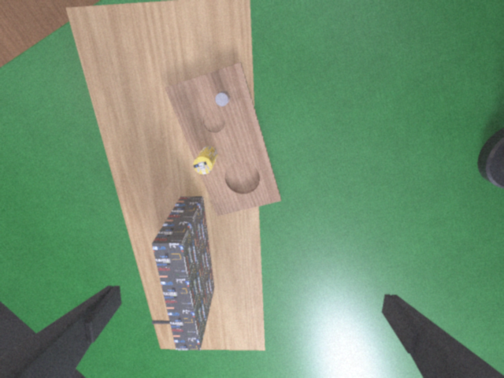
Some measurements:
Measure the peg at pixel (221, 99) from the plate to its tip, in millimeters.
About 22 millimeters.
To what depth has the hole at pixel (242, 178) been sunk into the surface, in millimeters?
About 8 millimeters.
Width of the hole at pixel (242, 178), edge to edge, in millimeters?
About 52 millimeters.
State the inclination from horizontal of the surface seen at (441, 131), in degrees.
About 0°.
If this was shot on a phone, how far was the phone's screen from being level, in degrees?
About 25°.
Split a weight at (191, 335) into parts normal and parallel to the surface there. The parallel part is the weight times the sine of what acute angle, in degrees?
About 0°.
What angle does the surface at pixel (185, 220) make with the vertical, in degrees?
About 0°.
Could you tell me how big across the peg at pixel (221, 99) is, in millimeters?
About 16 millimeters.
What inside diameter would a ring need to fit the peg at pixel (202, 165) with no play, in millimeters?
About 24 millimeters.
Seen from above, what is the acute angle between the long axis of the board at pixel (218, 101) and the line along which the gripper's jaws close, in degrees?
About 72°.
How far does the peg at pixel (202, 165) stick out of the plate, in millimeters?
About 47 millimeters.
